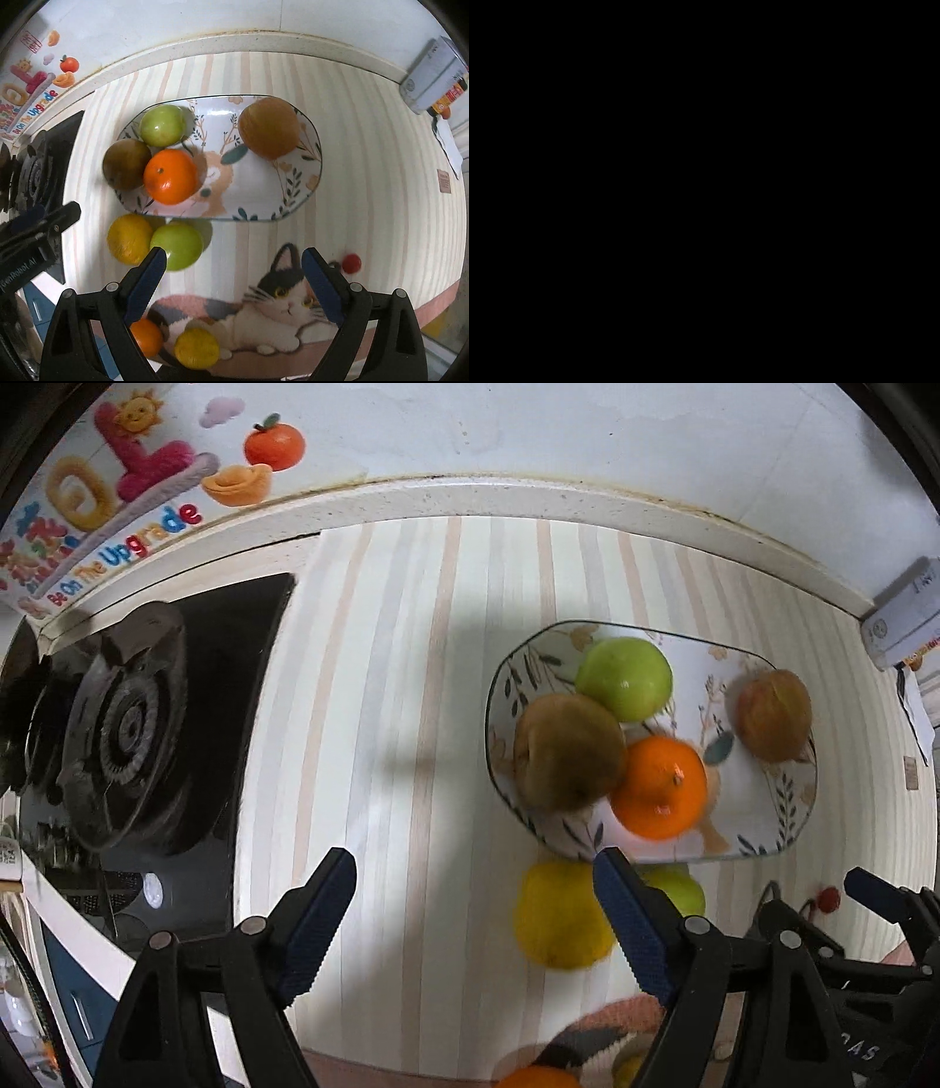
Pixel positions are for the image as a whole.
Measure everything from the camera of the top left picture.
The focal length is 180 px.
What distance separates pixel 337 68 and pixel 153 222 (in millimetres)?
408

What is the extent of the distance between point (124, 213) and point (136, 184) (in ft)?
0.249

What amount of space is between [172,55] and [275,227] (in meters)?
0.355

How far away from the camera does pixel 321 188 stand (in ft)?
0.687

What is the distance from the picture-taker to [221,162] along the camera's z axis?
21.9 cm

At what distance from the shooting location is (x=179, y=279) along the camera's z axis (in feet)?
0.698

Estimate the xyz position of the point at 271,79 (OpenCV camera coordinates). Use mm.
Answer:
(62, -191, 238)

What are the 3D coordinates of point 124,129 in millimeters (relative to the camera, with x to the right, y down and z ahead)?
(-162, -105, 220)

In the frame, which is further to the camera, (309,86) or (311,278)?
(309,86)

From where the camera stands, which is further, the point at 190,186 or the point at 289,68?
the point at 289,68

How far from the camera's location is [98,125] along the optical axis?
0.267m

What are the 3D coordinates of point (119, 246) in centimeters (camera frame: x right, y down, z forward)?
(-12.5, 5.1, 16.7)

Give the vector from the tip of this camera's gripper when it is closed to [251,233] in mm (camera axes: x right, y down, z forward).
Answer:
(20, 5, 82)

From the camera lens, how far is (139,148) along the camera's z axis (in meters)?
0.181

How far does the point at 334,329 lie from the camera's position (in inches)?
7.05

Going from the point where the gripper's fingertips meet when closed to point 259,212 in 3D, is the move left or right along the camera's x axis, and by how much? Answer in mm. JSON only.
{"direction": "right", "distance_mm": 27}

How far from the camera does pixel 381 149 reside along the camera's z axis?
0.206m

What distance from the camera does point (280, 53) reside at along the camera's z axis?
0.245m

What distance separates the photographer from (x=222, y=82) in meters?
0.246

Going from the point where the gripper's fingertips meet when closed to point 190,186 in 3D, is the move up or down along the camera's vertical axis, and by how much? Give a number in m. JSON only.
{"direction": "up", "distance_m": 0.050}

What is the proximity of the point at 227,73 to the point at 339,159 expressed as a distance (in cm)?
22.0

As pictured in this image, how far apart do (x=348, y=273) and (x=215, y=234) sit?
0.176 m

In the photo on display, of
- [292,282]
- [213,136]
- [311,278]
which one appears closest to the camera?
[311,278]

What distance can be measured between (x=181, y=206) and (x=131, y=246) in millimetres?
75

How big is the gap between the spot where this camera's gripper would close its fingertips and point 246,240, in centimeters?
8.4

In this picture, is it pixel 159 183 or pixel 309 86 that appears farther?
pixel 309 86

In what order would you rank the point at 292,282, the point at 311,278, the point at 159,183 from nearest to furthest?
the point at 311,278 < the point at 159,183 < the point at 292,282
